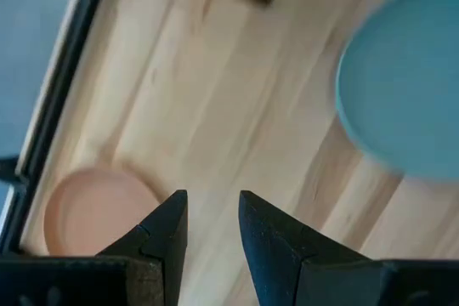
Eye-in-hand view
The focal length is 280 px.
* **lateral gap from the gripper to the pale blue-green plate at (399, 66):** Right by 20.1 cm.
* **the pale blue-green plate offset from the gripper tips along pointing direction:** 19.4 cm.
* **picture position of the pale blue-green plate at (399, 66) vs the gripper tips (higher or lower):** Higher.
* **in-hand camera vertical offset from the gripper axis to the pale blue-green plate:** Up by 4.6 cm.
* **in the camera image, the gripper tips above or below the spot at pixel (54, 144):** Below.
